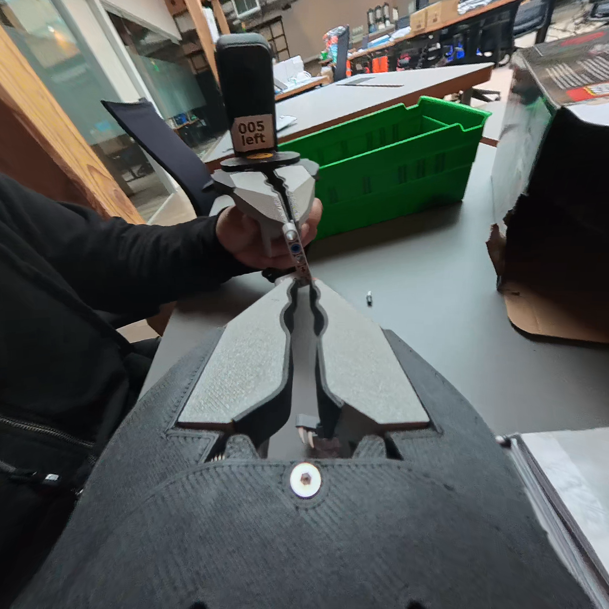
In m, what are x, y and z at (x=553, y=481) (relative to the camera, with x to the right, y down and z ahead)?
(0.123, 0.087, 0.126)

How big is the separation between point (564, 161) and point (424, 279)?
13.5cm

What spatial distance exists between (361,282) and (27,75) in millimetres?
1030

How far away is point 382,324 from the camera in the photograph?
0.251 metres

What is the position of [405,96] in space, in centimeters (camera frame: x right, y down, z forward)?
(25.0, -51.5, 63.4)

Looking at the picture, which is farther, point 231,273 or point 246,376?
point 231,273

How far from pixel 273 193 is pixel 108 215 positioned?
2.890 feet

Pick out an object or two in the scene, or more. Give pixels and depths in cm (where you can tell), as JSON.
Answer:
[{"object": "green bin", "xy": [395, 171], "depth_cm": 32.7}, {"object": "dark torn box", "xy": [560, 214]}, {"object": "small pin", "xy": [369, 298], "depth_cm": 27.2}, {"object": "thin grey lego beam", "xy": [298, 255], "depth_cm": 14.3}, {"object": "grey table", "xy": [428, 329], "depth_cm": 23.1}]

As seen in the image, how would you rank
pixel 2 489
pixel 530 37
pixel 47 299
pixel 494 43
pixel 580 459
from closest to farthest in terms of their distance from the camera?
pixel 580 459, pixel 2 489, pixel 47 299, pixel 494 43, pixel 530 37

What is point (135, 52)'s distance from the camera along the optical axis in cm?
419.3

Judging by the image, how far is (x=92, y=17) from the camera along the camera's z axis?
3261mm

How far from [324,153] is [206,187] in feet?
2.422

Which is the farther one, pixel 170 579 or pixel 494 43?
pixel 494 43

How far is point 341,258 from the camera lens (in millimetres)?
349

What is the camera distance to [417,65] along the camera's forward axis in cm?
283.3

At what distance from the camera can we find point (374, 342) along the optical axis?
0.295 ft

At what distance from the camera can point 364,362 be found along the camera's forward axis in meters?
0.081

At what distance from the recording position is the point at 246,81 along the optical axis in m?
0.210
